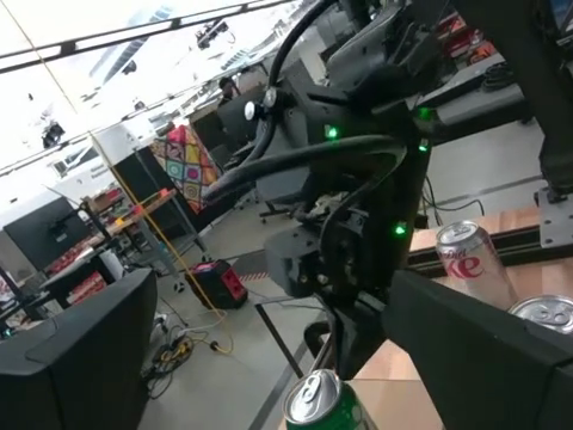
[request] From the camera's view, does putting your hand on the right side of the dark-labelled can at (555, 312) and pushing move the dark-labelled can at (555, 312) toward the green Sprite can at (322, 405)?
[reply] Yes
[request] If the gripper slid straight sideways into the dark-labelled can at (555, 312), which side of the dark-labelled can at (555, 312), as the camera sees it, would take the hit, left or right?
[reply] Left
